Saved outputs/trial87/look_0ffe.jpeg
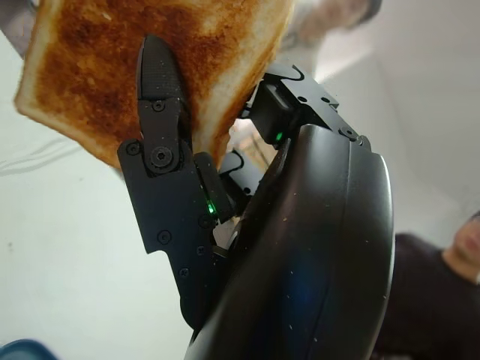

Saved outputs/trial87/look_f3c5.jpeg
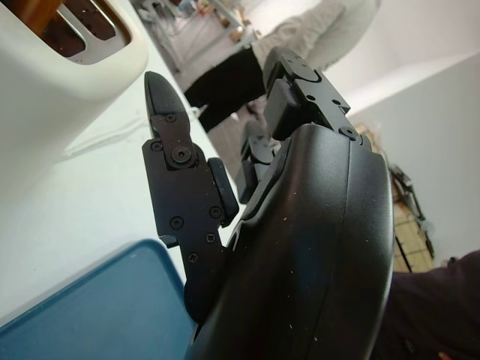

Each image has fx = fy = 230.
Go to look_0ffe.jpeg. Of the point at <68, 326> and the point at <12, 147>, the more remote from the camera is the point at <12, 147>.
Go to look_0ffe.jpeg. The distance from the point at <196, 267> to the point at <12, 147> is 42.7 cm.
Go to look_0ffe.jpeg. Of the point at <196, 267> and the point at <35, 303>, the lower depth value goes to the point at <196, 267>.
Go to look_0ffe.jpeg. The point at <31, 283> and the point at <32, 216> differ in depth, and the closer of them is the point at <31, 283>.
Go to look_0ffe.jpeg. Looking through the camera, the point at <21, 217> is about 29.7 cm away.
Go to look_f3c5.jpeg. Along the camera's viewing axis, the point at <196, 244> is 7.0 cm out.
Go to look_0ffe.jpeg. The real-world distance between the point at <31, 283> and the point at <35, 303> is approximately 2.6 cm.
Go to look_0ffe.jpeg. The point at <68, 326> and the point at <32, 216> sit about 15.5 cm from each other.
